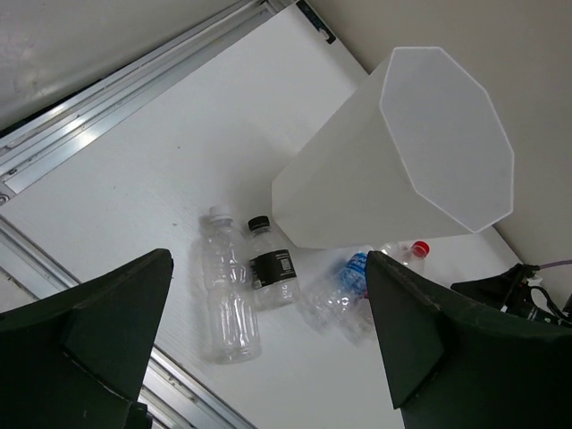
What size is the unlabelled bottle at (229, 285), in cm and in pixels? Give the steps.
Actual span ~ 20.6 cm
Opposite edges: (222, 206), (237, 362)
Span in pixels = sqrt((237 - 222)**2 + (362 - 206)**2) = 157 px
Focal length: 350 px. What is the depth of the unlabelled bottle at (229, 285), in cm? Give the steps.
Distance from the camera = focal length * actual span / span in pixels = 350 * 20.6 / 157 = 45.9 cm
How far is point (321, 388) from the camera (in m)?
0.538
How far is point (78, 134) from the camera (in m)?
0.468
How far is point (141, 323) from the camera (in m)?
0.121
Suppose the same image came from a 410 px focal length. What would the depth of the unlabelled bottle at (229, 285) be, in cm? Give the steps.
Distance from the camera = focal length * actual span / span in pixels = 410 * 20.6 / 157 = 53.8 cm
